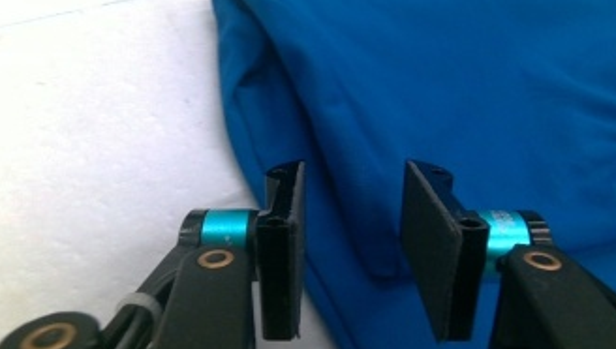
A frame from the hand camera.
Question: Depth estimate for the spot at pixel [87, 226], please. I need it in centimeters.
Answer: 10.8 centimeters

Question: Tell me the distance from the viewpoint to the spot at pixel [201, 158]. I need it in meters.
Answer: 0.123 meters

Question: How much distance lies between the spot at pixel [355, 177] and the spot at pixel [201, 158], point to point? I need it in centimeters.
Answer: 4.7 centimeters

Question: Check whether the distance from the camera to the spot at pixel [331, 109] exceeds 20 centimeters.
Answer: No

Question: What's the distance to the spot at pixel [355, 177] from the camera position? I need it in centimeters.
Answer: 10.7 centimeters

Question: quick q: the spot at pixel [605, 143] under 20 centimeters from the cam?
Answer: Yes

